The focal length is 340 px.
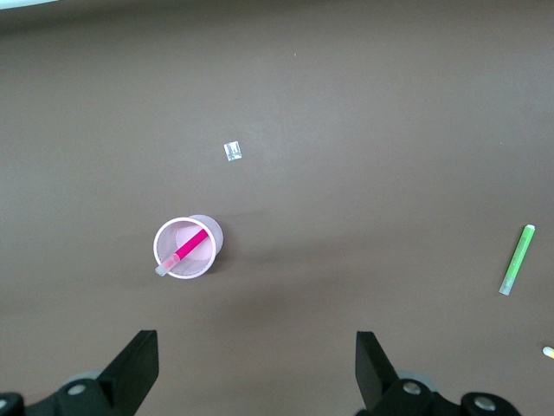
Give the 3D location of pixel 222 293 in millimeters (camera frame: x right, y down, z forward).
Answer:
(-99, 142, 585)

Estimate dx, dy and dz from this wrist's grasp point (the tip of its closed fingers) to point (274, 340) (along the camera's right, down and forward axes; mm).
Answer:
(2, 167, 434)

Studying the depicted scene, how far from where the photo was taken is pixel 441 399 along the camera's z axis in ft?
0.348

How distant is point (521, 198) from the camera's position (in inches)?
22.79

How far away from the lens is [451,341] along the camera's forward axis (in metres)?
0.607

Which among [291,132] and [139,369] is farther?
[291,132]

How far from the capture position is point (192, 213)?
22.32 inches

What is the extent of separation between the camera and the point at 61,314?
580mm

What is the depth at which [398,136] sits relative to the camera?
0.560 meters

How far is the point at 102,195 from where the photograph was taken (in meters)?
0.558

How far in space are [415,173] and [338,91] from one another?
190mm

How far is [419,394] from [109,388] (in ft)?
0.329

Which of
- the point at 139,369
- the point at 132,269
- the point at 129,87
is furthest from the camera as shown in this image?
the point at 132,269

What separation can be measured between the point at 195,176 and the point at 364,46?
1.146 ft

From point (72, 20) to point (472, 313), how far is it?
83.5 cm

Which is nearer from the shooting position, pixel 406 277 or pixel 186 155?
pixel 186 155

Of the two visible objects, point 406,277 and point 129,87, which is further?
point 406,277

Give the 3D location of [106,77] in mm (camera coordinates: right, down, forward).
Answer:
(-280, -216, 536)

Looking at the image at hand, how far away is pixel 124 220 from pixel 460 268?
59.1 cm

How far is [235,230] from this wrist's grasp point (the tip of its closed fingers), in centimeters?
41.5

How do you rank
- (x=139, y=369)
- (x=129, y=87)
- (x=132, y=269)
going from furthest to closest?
(x=132, y=269), (x=129, y=87), (x=139, y=369)

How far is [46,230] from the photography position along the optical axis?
56.2 centimetres

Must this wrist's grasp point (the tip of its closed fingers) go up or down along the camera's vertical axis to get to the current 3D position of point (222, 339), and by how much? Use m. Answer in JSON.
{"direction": "down", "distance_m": 0.164}

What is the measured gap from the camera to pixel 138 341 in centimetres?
13.5

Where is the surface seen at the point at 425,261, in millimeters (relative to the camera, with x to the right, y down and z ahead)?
(256, 87, 588)

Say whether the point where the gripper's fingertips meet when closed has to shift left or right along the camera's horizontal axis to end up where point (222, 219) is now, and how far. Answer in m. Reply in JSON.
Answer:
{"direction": "left", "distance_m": 0.087}

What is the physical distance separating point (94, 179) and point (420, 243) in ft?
1.852
